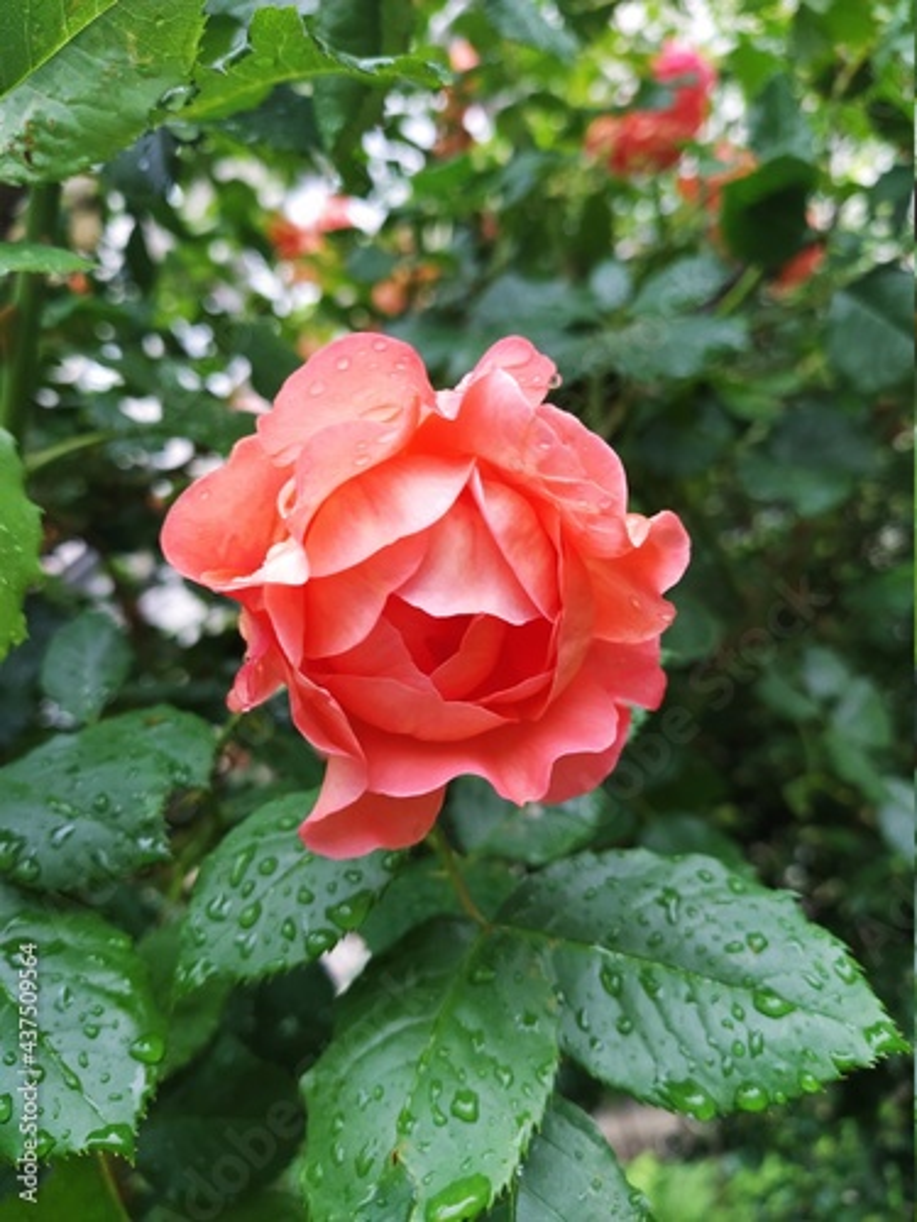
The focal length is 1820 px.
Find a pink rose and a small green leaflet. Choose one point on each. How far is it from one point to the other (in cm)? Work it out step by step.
Pink rose: pixel (431, 585), depth ≈ 27.3 cm
Small green leaflet: pixel (272, 900), depth ≈ 29.7 cm
Offset in the image plane ≈ 5.7 cm
Depth offset = 29.7 - 27.3 = 2.4 cm
Straight-line distance = √(offset in the image plane² + depth offset²) = √(5.7² + 2.4²) = 6.2 cm
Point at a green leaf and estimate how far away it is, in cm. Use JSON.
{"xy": [695, 983], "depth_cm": 28.9}
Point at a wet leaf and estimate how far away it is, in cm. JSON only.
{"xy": [292, 62], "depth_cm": 30.1}
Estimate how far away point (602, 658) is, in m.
0.292
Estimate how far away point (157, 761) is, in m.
0.314
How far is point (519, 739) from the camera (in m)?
0.283
